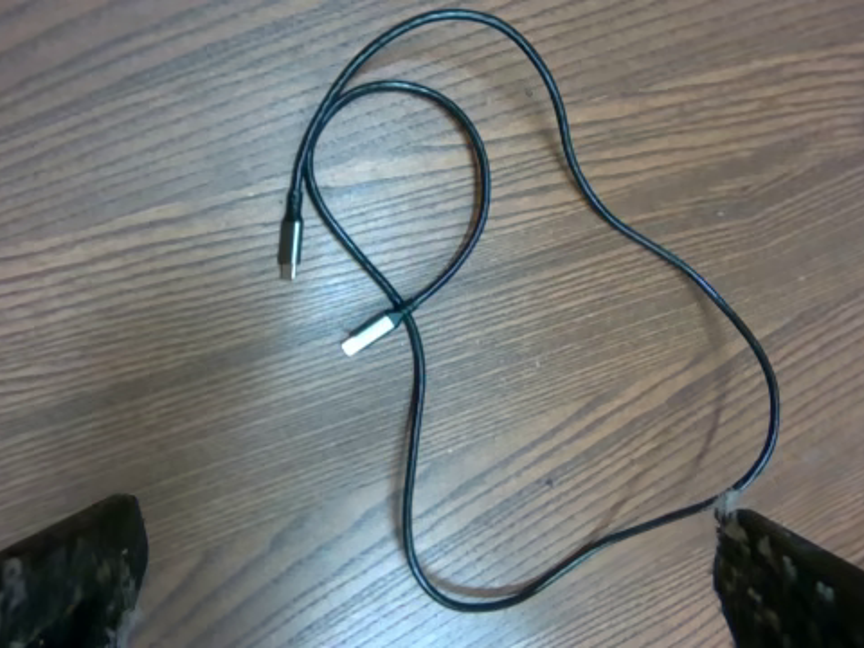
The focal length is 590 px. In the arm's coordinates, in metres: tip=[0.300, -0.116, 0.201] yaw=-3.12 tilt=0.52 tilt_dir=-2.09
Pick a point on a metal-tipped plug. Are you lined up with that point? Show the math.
Metal-tipped plug: pixel (375, 330)
Going straight down, the gripper lands at: (322, 382)
Offset right in the image ≈ 0.026 m
Offset up in the image ≈ 0.026 m
Image right, in the arm's axes = (cos(yaw), sin(yaw)) = (cos(-3.12), sin(-3.12)) = (-1.000, -0.022)
Image up, in the arm's axes = (-sin(yaw), cos(yaw)) = (0.022, -1.000)
Move = offset right · image right + offset up · image up = 0.026 · (-1.000, -0.022) + 0.026 · (0.022, -1.000) = (-0.025, -0.027) m
New position = tip + move = (0.300, -0.116) + (-0.025, -0.027) = (0.275, -0.143) m
Distance to move = √((-0.025)² + (-0.027)²) = 0.037 m
Lined up (within 0.02 m)? 0.037 ≥ 0.02, so no
